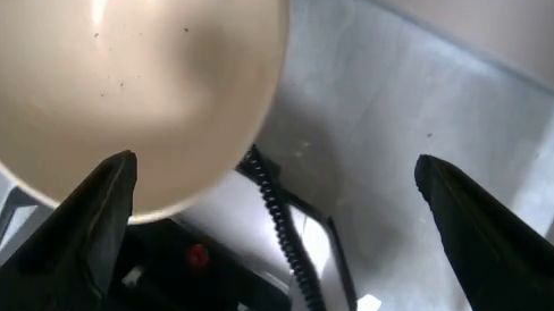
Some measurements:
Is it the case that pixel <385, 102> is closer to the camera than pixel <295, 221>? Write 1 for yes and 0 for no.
0
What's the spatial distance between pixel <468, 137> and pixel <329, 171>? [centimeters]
23.2
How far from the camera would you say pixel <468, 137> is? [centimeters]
63.7
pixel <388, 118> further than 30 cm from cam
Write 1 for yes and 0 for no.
1
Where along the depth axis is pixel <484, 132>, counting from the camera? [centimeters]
63.3
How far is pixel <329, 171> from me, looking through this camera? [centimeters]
67.2
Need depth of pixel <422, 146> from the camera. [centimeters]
64.6
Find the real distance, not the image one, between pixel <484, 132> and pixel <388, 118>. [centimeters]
15.1
